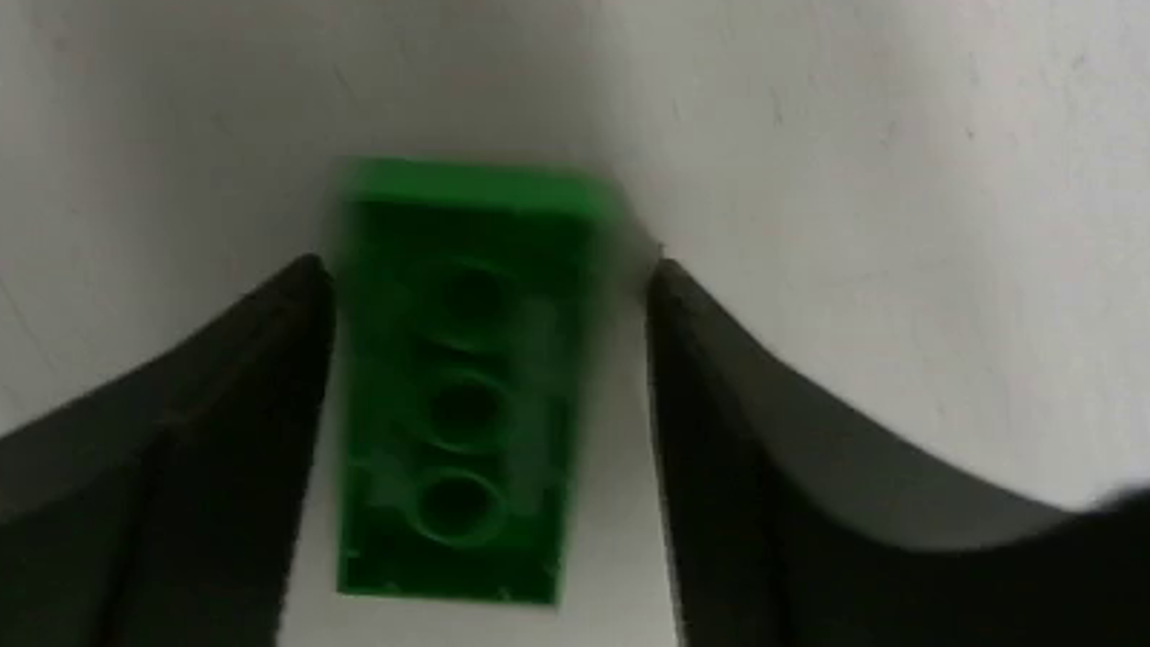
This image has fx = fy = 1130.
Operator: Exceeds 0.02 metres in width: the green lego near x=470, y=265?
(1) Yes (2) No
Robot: 1
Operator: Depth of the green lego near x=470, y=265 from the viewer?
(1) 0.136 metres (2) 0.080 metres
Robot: 1
